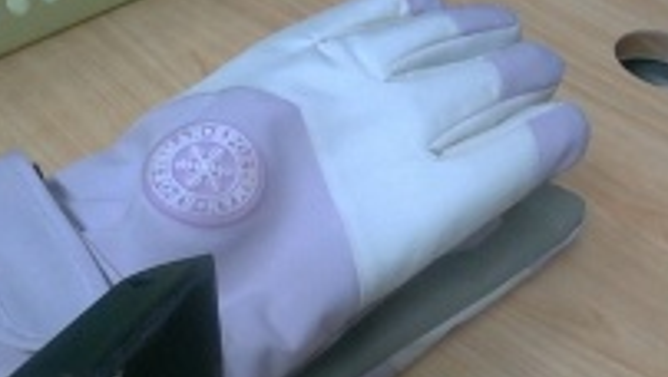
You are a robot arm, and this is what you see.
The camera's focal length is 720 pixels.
Prompt: Tell me the distance from the camera to the glove @ (272, 183). [centimetres] Roughly is fine. Leave out the unit.
Response: 19

Prompt: Between point (524, 256) and point (603, 130), which is nearer the lens?
Response: point (524, 256)

Prompt: distance from the glove @ (272, 183) to point (391, 259)? [centimetres] Roughly is fine. Leave out the unit.
Response: 4

Prompt: Can you tell how far point (550, 127) is from the camera? [centimetres] Roughly is fine. Leave out the unit.
Response: 22

Prompt: Kindly provide the distance between point (550, 127) and point (239, 81). [centimetres] Roughly is fine. Leave out the unit.
Response: 9

Prompt: what depth is point (633, 312) at
[centimetres] Roughly is fine. Leave out the unit.
Response: 24

Prompt: Can you tell me which is farther away, point (391, 259) or point (239, 81)?
Response: point (239, 81)

